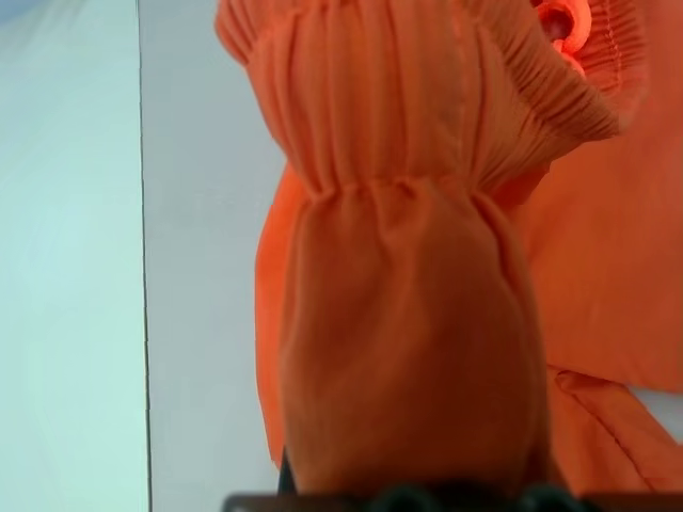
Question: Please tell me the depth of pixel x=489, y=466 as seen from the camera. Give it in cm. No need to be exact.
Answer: approx. 8 centimetres

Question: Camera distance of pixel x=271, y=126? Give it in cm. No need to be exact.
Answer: approx. 9 centimetres

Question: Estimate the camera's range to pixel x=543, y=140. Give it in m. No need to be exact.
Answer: approx. 0.10 metres

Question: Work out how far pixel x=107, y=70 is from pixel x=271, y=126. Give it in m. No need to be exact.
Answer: approx. 0.48 metres

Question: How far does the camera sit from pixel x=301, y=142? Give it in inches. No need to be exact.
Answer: approx. 3 inches

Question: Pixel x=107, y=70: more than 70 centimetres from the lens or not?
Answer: no

